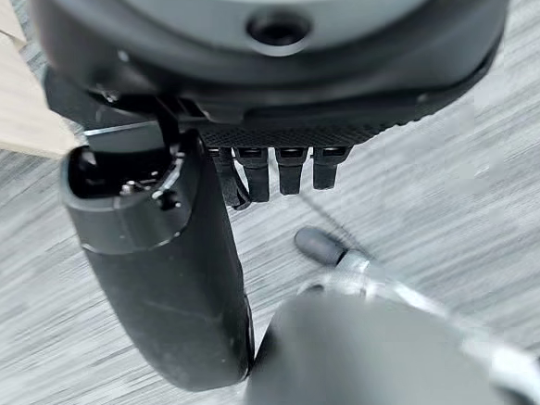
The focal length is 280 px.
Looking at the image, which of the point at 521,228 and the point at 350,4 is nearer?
the point at 350,4

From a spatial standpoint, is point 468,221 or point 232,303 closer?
point 232,303

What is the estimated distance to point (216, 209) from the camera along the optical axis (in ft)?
0.223

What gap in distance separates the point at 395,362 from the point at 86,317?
86.8 cm

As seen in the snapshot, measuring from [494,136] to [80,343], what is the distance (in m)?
1.086

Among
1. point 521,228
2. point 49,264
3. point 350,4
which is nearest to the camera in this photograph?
point 350,4

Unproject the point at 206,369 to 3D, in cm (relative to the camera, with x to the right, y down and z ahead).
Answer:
(-2.0, 5.1, 8.2)

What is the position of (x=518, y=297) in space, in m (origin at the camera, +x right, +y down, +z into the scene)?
(0.484, 0.185, 0.538)

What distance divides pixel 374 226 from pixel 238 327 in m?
0.553

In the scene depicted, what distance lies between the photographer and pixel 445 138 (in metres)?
0.571

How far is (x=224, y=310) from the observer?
0.075 meters

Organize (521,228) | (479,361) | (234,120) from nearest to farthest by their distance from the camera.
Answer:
(234,120)
(479,361)
(521,228)

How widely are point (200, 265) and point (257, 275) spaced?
1.911ft

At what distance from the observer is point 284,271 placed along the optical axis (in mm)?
614

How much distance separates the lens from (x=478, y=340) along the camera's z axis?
0.102 m

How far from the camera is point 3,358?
0.793m

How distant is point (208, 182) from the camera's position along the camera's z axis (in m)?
0.065

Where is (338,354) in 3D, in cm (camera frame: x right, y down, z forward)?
(2.1, 4.6, 8.3)

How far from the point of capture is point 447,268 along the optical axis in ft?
1.841

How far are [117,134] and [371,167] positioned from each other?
593mm

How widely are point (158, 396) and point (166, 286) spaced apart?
0.806 metres

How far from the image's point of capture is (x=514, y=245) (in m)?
0.542

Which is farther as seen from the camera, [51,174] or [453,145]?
[51,174]
